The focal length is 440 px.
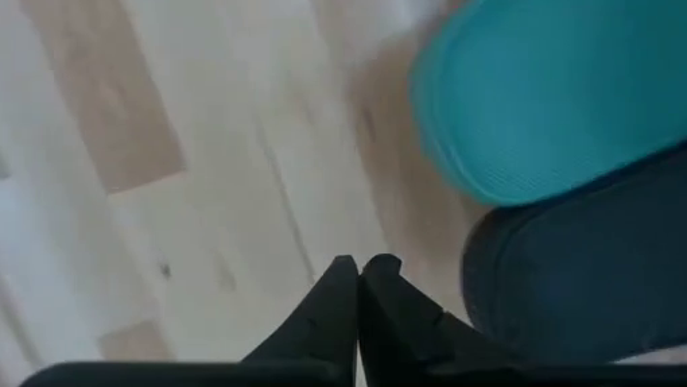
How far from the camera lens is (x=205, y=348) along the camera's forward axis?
247 mm

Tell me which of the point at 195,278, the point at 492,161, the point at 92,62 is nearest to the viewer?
the point at 492,161

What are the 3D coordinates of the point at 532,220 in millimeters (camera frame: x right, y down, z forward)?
(69, 10, 165)

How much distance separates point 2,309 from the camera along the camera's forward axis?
23.2 centimetres

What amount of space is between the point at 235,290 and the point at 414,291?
178 millimetres

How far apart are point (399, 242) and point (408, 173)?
0.04 meters

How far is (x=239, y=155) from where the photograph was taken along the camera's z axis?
0.23 meters

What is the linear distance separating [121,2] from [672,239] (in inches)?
10.16

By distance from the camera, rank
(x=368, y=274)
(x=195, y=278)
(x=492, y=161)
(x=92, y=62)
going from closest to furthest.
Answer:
(x=368, y=274), (x=492, y=161), (x=92, y=62), (x=195, y=278)

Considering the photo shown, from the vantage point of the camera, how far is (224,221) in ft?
0.76

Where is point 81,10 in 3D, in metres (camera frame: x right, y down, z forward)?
(-0.127, -0.089, 0.203)

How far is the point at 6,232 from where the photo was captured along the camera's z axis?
0.22 m

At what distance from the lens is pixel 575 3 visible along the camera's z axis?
15.3cm

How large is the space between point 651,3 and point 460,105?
0.07m

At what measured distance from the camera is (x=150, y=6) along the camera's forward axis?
0.20 metres

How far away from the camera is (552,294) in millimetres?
172

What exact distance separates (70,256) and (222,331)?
9.3 cm

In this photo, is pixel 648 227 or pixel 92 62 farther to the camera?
pixel 92 62

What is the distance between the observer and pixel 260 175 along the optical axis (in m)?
0.23

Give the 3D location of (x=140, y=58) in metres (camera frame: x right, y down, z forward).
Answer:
(-0.100, -0.067, 0.210)

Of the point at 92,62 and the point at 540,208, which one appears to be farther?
the point at 92,62

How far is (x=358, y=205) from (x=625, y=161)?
0.12m

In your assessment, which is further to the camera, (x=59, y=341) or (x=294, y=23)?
(x=59, y=341)
